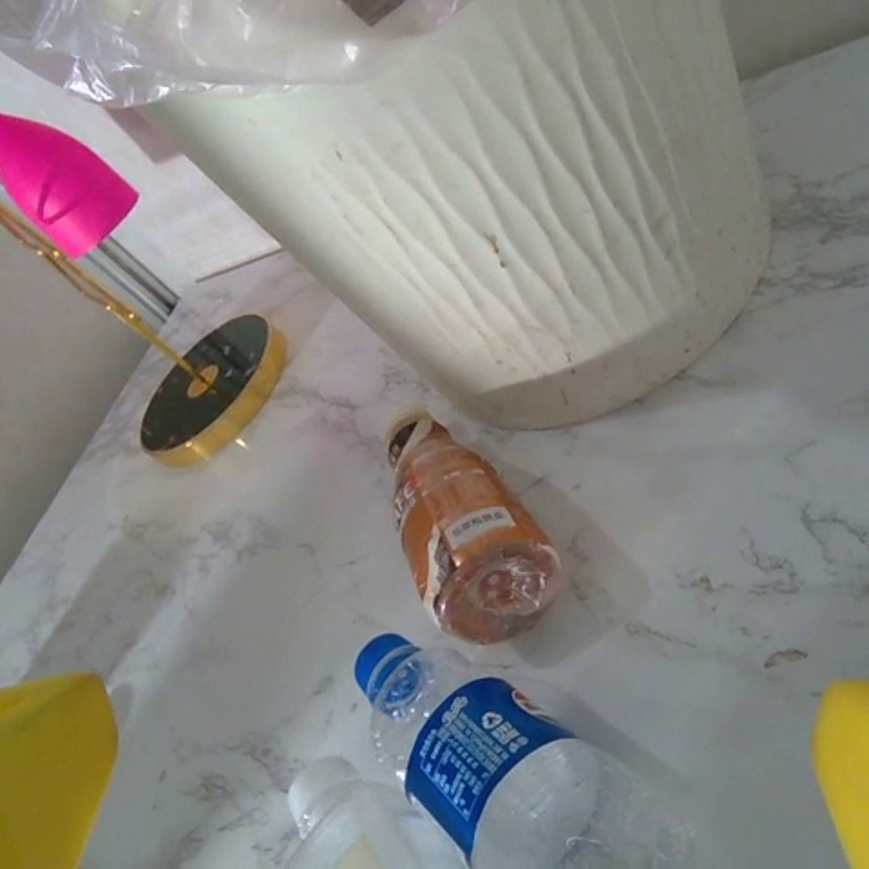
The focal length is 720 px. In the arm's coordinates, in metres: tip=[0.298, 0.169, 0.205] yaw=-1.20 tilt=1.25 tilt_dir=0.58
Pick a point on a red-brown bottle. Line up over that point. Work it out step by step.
Red-brown bottle: pixel (469, 545)
Spot straight below the gripper: below the picture
Offset right in the picture ≈ -0.075 m
Offset up in the picture ≈ 0.128 m
Picture right, in the arm's axes = (cos(yaw), sin(yaw)) = (cos(-1.20), sin(-1.20)) = (0.362, -0.932)
Picture up, in the arm's axes = (-sin(yaw), cos(yaw)) = (0.932, 0.362)
Move = offset right * picture right + offset up * picture up = -0.075 * (0.362, -0.932) + 0.128 * (0.932, 0.362) = (0.092, 0.116) m
Target = tip + move = (0.298, 0.169) + (0.092, 0.116) = (0.390, 0.285) m
Length of the move = sqrt(0.092^2 + 0.116^2) = 0.148 m
Lined up to begin with (within 0.02 m)? 0.148 >= 0.02, so no
